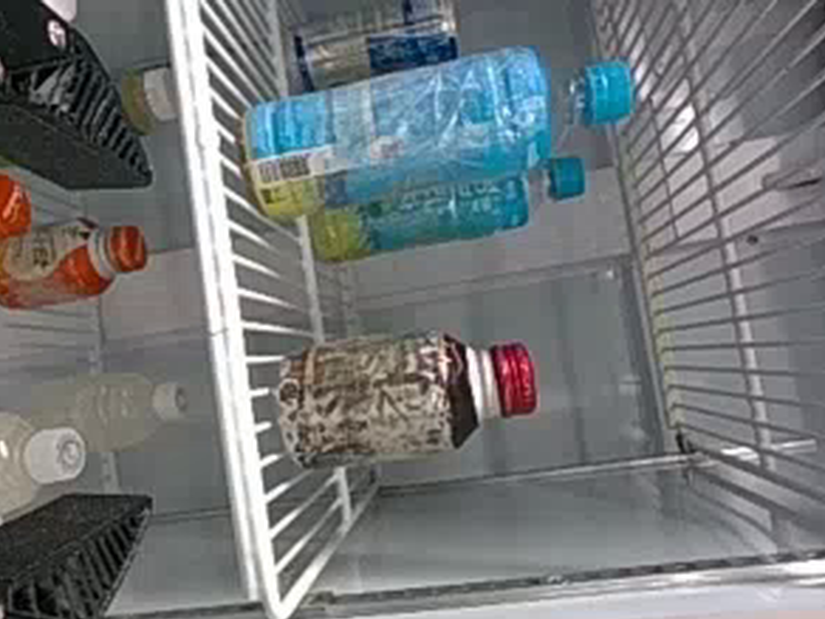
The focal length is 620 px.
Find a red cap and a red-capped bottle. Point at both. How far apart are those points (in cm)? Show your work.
Red cap: pixel (509, 354), depth ≈ 31.6 cm
Red-capped bottle: pixel (391, 399), depth ≈ 30.4 cm
Offset across the image ≈ 6.5 cm
Depth offset = 31.6 - 30.4 = 1.2 cm
Straight-line distance = sqrt(offset across the image^2 + depth offset^2) = sqrt(6.5^2 + 1.2^2) = 6.6 cm
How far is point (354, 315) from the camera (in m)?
0.609
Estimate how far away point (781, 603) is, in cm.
24.4
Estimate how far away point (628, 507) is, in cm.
41.5
